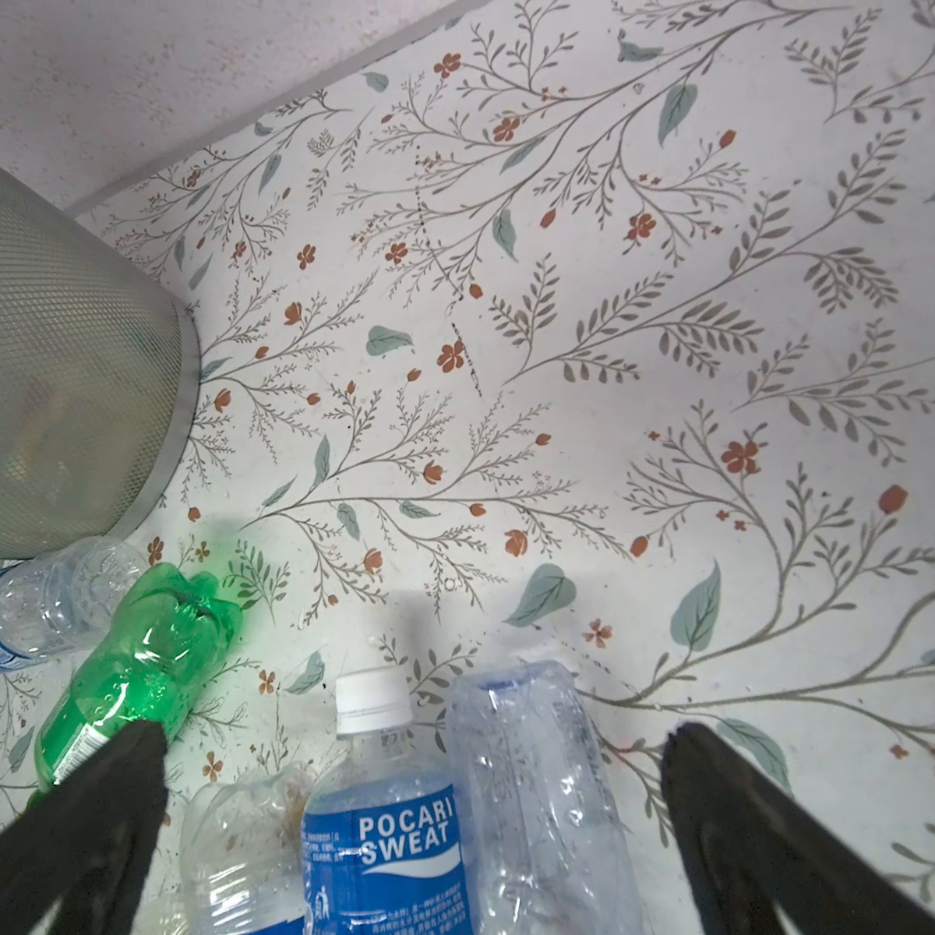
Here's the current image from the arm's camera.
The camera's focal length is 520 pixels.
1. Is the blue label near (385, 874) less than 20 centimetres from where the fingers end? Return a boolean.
True
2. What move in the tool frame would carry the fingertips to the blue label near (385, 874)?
You'd move 1.2 centimetres left, 10.8 centimetres down and 3.7 centimetres forward.
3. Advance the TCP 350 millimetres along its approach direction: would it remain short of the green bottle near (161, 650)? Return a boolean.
False
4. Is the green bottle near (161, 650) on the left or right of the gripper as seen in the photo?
The green bottle near (161, 650)? left.
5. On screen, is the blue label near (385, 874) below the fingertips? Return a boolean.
True.
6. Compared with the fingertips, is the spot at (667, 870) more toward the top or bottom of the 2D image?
The spot at (667, 870) is nearer the bottom of the 2D image than the fingertips.
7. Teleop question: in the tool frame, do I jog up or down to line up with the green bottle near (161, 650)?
Go down.
